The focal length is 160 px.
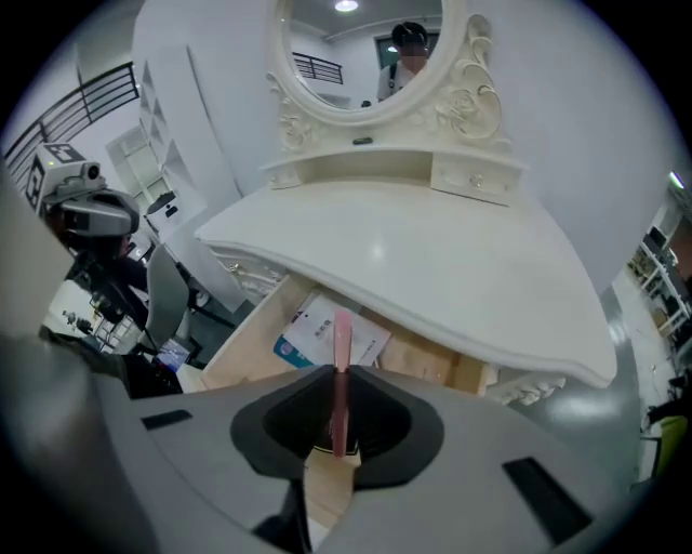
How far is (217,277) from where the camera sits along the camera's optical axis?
3.296 feet

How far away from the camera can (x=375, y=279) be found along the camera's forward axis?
0.510ft

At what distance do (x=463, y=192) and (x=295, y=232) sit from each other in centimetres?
32.4

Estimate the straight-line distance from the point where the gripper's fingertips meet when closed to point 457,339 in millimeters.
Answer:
97

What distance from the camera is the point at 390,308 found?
137 mm

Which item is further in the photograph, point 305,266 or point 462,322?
point 305,266

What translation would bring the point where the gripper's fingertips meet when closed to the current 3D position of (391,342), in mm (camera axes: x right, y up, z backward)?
(84, -36, -137)

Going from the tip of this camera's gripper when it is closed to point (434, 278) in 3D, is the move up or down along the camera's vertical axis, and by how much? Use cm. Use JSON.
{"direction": "up", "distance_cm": 6.0}

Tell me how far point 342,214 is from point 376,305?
0.608 feet

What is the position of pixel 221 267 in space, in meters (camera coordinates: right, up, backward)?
(-0.869, 0.131, -1.006)

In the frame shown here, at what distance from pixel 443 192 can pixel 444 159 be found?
66 millimetres

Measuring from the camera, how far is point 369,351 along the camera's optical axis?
0.235 metres

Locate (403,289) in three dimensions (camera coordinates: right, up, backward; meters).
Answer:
(0.055, -0.003, -0.142)

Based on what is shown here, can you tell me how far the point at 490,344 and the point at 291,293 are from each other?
0.284 metres

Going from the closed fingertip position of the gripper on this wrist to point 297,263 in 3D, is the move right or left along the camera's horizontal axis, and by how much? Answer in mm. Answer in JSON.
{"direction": "left", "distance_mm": 49}

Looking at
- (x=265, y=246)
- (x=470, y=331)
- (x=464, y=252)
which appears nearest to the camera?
(x=470, y=331)

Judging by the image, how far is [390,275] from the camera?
0.510 ft

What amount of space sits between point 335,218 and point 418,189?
0.198 metres

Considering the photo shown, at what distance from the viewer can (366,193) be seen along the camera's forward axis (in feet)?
1.053

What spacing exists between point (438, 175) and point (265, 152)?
788 millimetres

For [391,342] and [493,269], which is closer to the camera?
[493,269]

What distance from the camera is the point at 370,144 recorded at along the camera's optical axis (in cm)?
34.3

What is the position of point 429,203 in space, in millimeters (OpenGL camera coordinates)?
(152, 144, -249)

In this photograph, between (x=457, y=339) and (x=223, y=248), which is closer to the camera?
(x=457, y=339)

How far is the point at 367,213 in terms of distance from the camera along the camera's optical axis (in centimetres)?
25.3

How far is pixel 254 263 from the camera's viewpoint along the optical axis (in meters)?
0.346

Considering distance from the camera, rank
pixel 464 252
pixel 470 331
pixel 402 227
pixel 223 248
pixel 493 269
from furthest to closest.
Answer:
pixel 223 248, pixel 402 227, pixel 464 252, pixel 493 269, pixel 470 331
